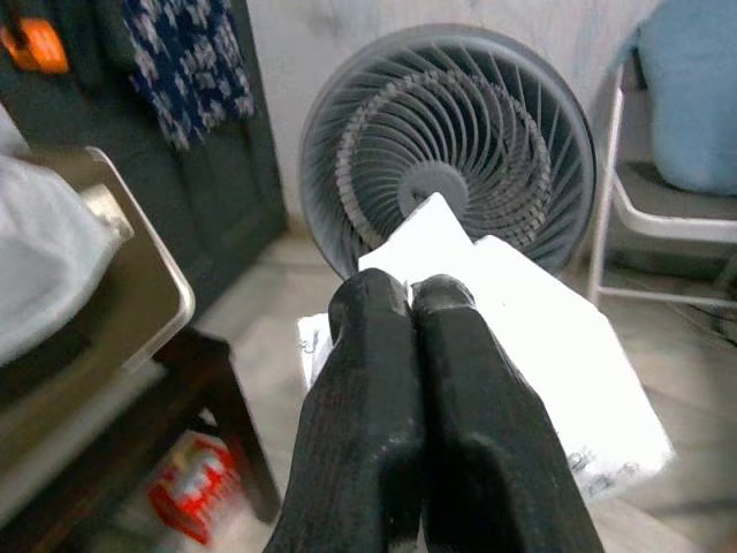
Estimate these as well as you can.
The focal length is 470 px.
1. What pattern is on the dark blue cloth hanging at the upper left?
A pale floral-like print
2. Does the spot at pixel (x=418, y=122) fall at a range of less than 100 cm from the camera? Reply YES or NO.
YES
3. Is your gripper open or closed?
Closed or nearly closed
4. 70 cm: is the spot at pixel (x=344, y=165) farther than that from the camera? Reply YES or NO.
NO
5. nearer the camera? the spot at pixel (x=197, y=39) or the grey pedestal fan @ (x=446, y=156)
grey pedestal fan @ (x=446, y=156)
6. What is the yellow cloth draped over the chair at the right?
The cloth there is blue, not yellow
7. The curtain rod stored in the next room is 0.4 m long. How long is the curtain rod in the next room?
0.4 m
